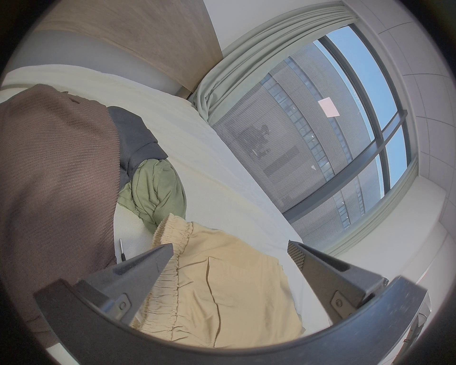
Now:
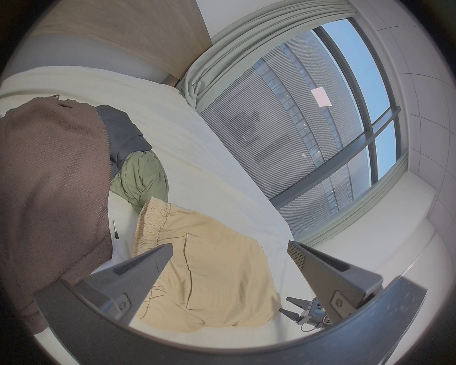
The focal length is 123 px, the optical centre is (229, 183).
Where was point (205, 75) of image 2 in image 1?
[217, 87]
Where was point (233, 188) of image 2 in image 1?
[249, 202]
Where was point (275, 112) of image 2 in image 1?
[287, 124]
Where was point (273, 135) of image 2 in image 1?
[285, 147]
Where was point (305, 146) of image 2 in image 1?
[314, 158]
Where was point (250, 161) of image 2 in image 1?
[262, 175]
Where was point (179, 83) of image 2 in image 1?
[192, 96]
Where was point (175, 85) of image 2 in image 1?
[187, 98]
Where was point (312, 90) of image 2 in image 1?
[319, 101]
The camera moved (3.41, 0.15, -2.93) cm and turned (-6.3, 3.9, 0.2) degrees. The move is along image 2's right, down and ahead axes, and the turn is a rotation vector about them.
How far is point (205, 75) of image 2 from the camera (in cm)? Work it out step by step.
In image 1: (217, 87)
Lens distortion: too large to triangulate
Estimated depth: about 72.2 cm
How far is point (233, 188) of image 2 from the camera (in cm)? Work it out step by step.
In image 1: (249, 202)
Lens distortion: small
With the camera's turn undone = (249, 202) rotated by (6.3, -3.9, -0.2) degrees = (240, 188)
Parallax in x = 240 - 233 = 7 px, too small to triangulate
Estimated depth: about 60.2 cm
